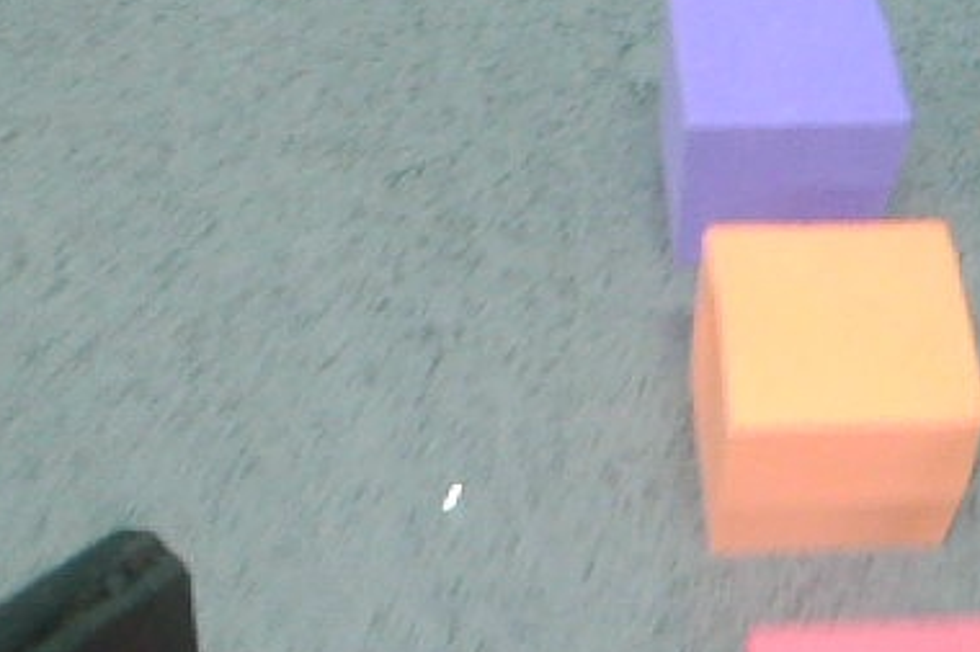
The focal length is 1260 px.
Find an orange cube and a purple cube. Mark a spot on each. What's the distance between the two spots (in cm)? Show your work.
Orange cube: at (834, 364), depth: about 28.3 cm
Purple cube: at (782, 99), depth: about 33.8 cm
Gap in the image plane: about 6.9 cm
Depth gap = 33.8 - 28.3 = 5.5 cm
Distance = sqrt(gap in the image plane^2 + depth gap^2) = sqrt(6.9^2 + 5.5^2) = 8.8 cm
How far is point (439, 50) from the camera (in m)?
0.43
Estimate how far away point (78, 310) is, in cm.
36.1
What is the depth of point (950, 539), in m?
0.32
